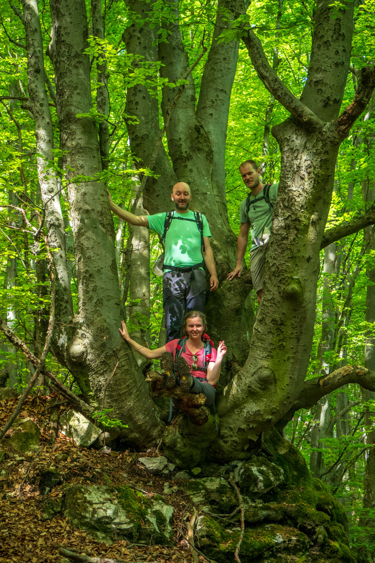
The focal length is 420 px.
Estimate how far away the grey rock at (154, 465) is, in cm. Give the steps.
Edge pixels: (138, 461), (167, 459)
True size ≈ 31.3 cm
Size in the image = √((167 - 138)² + (461 - 459)²) = 29 px
Depth = focal length × true size / size in the image = 420 × 31.3 / 29 = 453.3 cm
